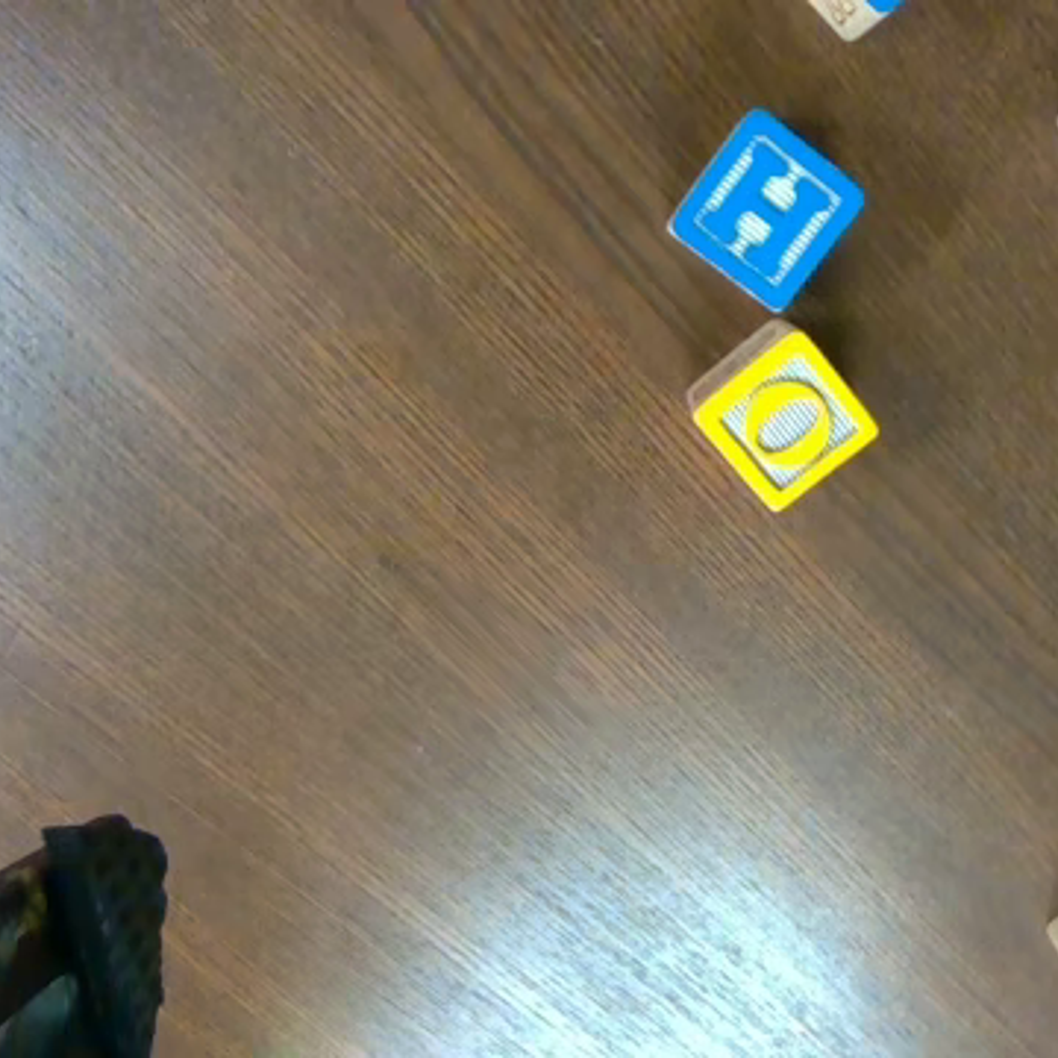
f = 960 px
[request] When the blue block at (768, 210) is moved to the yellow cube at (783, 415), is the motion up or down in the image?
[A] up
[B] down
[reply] [B] down
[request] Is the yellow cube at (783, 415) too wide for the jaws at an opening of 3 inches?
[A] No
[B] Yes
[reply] [A] No
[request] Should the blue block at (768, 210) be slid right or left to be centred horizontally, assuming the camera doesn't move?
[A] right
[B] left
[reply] [B] left
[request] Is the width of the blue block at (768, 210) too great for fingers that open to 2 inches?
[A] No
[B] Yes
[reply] [A] No
